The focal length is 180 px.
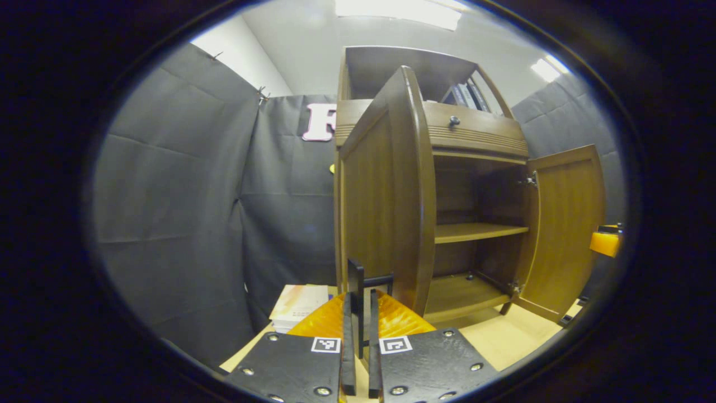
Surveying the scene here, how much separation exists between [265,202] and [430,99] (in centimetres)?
43.3

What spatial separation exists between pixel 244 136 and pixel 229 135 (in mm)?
45

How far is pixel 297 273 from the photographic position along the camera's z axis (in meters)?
0.35

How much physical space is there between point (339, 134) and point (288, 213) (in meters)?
0.26

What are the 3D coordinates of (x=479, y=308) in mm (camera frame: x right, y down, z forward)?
(158, 153, 152)

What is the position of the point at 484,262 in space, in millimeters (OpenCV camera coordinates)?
(224, 116, 240)

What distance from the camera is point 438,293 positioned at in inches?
8.46

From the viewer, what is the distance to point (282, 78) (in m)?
0.74

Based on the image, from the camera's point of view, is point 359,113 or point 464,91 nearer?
point 359,113

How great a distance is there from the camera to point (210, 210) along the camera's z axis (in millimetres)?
242

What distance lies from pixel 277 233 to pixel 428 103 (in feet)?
1.19

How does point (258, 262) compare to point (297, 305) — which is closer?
point (297, 305)

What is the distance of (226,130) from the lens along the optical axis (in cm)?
28.1

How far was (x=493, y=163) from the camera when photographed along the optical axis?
167 mm

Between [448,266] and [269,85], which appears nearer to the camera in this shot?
[448,266]

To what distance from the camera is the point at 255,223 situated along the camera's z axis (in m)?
0.33

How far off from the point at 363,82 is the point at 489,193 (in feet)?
1.12

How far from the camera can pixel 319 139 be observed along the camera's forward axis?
403 millimetres

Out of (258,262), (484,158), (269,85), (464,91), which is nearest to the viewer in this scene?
(484,158)

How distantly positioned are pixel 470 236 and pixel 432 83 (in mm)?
344

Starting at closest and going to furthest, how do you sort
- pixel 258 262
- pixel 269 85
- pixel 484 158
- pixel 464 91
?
pixel 484 158 < pixel 464 91 < pixel 258 262 < pixel 269 85

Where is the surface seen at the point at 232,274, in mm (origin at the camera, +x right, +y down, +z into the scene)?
(-237, 154, 258)

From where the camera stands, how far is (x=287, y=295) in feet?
0.68
